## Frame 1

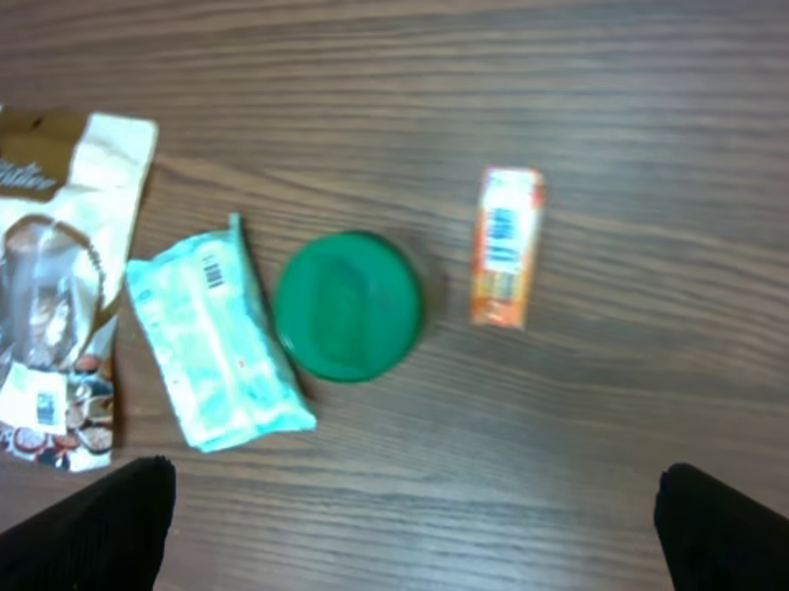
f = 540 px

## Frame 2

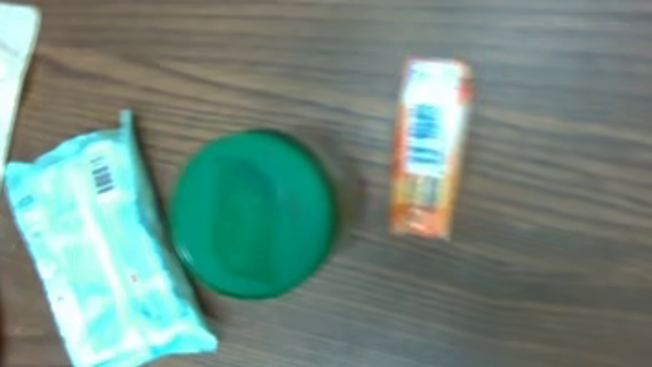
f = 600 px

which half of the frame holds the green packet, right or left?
Left

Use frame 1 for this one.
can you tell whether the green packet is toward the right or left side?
Left

